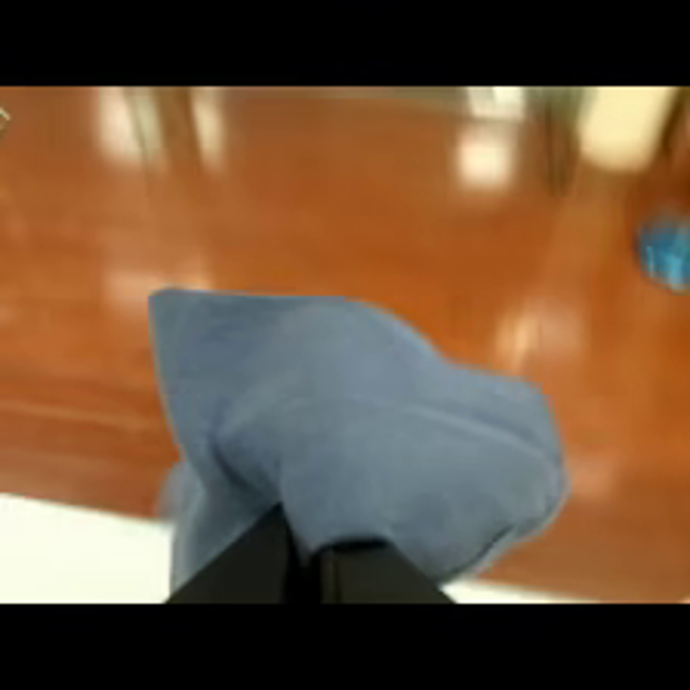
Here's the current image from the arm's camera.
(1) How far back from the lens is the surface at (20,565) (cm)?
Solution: 64.6
